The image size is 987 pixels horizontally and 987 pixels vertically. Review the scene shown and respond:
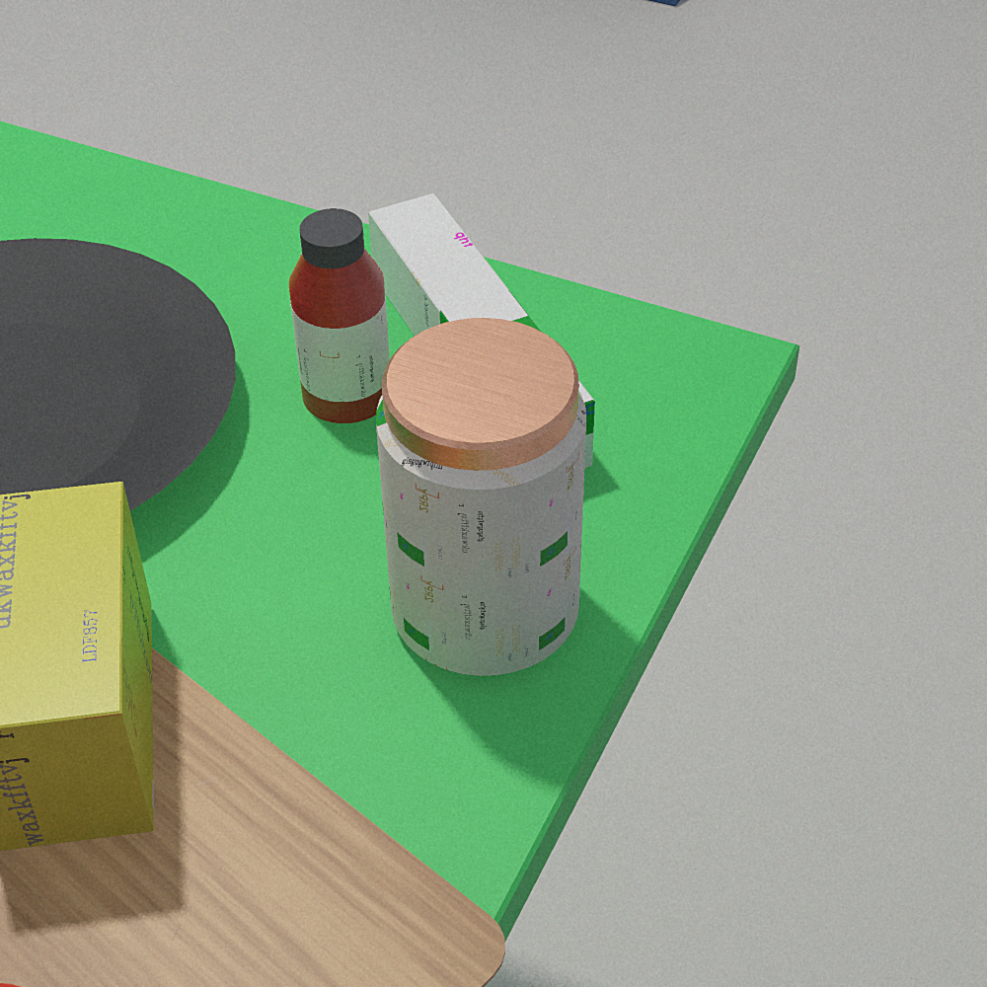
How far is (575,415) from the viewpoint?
2.223ft

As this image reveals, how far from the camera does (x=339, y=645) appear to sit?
764mm

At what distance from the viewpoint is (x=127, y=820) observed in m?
0.686

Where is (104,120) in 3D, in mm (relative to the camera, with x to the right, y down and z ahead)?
(-505, -483, 2215)

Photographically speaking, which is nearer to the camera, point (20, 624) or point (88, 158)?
point (20, 624)

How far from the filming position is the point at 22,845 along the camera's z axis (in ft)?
2.253

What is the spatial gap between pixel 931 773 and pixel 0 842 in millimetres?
997

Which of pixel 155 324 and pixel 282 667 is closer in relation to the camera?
pixel 282 667

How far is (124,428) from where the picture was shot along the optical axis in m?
0.856

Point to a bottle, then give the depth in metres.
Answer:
[339,319], 0.817 metres

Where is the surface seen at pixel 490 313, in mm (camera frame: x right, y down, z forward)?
(-2, -90, 856)

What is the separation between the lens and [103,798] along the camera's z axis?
2.208 ft

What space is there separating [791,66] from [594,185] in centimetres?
38.2

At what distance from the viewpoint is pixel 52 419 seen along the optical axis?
86.1 cm

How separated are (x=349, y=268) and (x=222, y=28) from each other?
1.684 metres

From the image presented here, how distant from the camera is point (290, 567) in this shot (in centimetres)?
79.8

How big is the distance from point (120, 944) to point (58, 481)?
258mm

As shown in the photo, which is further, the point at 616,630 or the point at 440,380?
the point at 616,630
